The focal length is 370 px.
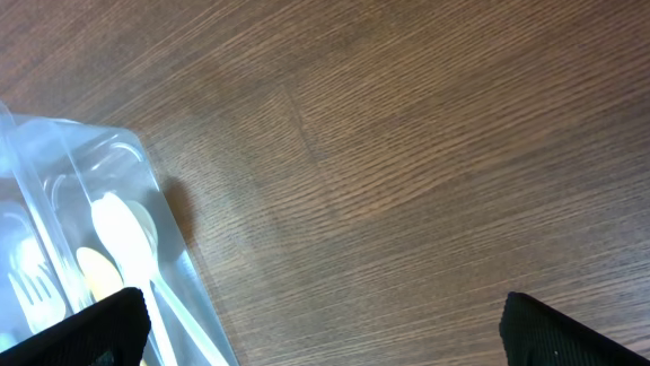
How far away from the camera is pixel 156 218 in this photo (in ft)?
0.869

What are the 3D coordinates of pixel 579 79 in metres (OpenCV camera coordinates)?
(0.136, -0.055, 0.193)

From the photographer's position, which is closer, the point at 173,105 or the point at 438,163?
the point at 438,163

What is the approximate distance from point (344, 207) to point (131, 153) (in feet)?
0.547

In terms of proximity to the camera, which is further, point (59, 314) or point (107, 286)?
point (59, 314)

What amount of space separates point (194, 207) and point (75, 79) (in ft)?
0.465

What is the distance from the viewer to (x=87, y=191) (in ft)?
0.944

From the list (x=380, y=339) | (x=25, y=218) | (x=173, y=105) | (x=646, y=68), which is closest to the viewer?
(x=646, y=68)

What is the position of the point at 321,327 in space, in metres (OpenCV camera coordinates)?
(-0.003, 0.097, 0.249)

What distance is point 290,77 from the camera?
0.772 ft

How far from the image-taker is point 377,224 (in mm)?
231

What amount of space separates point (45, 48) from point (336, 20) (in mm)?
238

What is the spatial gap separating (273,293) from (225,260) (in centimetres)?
4.2

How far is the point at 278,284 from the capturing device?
254 mm

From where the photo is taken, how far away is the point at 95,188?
0.285m

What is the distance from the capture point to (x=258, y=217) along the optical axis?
25.2 cm

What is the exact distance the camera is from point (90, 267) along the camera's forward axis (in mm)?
274

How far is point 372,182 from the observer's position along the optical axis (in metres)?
0.229

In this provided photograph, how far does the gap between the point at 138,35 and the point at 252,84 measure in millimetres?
99

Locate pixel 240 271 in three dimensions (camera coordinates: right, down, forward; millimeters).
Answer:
(-59, 63, 261)

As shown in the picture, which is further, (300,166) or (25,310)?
(25,310)

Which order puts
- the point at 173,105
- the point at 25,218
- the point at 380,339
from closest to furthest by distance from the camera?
the point at 380,339, the point at 173,105, the point at 25,218

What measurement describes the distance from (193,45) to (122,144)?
0.305 ft
